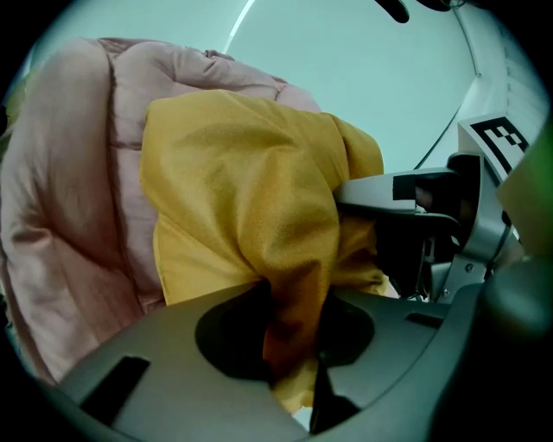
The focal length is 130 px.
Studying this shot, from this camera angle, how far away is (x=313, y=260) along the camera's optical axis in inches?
3.14

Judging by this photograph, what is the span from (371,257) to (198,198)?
0.159 metres

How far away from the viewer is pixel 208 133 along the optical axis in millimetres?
90

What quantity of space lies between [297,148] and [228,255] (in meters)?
0.101

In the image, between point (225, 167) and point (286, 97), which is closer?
point (225, 167)

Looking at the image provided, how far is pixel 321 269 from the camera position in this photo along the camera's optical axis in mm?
78

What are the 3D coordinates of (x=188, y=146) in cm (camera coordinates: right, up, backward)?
(-7.6, 6.1, -9.0)

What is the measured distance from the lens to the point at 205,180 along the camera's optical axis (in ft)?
0.296

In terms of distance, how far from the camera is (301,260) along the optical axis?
8.0 centimetres

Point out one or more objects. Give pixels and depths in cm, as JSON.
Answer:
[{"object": "pillow", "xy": [258, 216], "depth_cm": 8.7}]

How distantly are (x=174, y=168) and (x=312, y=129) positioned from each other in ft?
0.433

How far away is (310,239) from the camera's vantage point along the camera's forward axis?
8.7cm

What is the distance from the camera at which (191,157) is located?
0.091 m

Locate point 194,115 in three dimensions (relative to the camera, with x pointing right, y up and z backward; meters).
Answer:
(-0.077, 0.096, -0.090)

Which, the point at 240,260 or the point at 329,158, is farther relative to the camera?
the point at 329,158

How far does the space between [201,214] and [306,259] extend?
0.262 feet

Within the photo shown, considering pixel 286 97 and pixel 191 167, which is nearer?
pixel 191 167

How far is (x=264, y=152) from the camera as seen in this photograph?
3.73 inches
